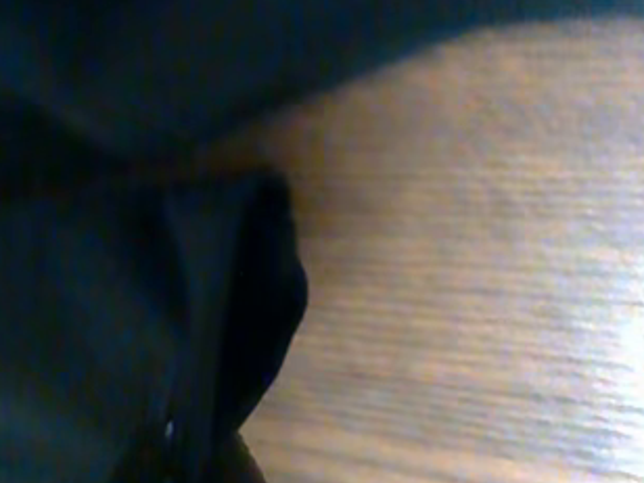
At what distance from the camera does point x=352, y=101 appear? 9.7 centimeters
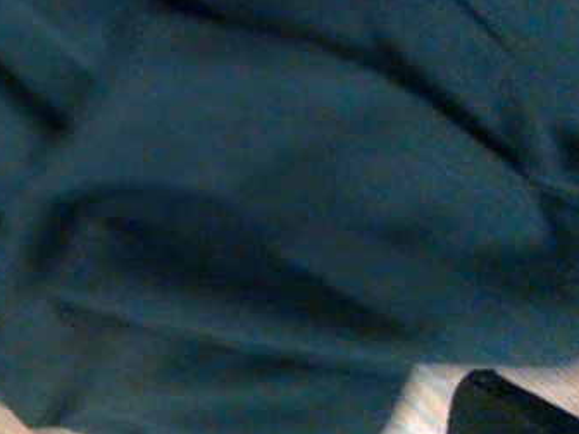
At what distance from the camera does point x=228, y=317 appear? 19.2 centimeters
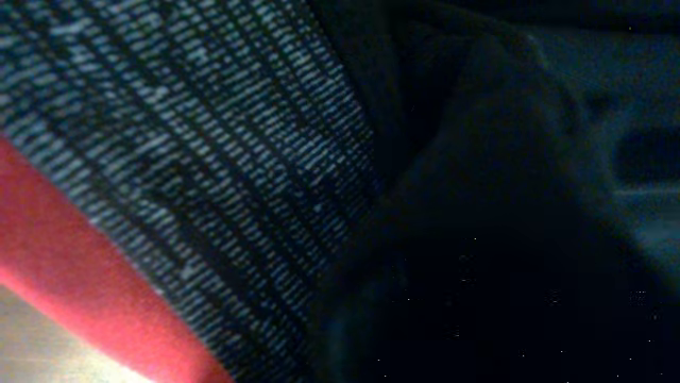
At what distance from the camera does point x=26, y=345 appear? 26.9 centimeters
